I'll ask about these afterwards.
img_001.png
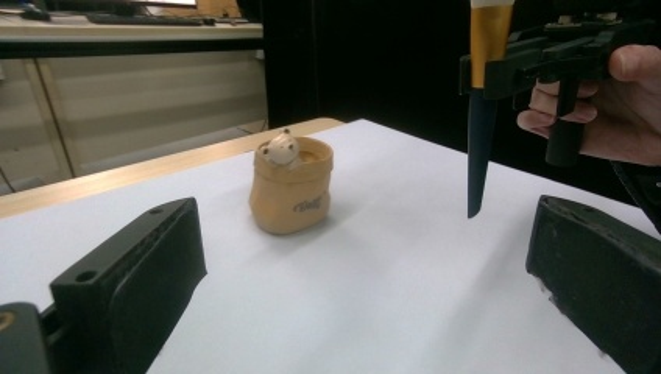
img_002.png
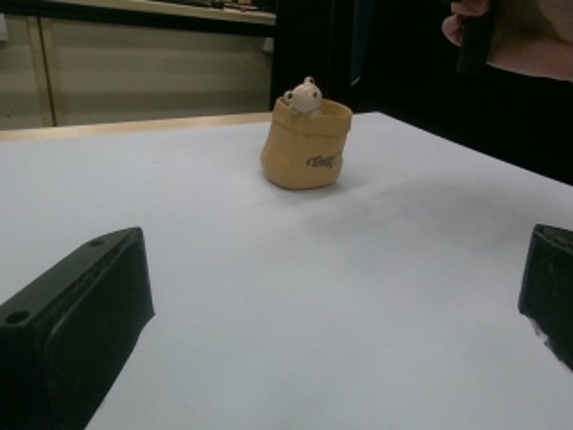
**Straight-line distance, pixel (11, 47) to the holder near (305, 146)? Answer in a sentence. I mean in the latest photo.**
It's about 130cm.

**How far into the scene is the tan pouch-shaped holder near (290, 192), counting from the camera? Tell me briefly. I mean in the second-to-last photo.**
Close to 31cm.

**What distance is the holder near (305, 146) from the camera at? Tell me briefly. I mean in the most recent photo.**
Looks like 36cm.

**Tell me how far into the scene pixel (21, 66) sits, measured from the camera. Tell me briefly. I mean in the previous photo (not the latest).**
Depth: 109cm.

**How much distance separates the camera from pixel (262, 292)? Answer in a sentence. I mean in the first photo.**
The depth is 27cm.

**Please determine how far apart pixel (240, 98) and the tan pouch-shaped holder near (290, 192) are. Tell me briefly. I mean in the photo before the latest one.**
Looks like 158cm.

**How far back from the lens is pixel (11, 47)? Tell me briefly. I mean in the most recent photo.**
Looks like 121cm.

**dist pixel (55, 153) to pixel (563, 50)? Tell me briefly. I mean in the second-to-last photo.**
Roughly 156cm in a straight line.

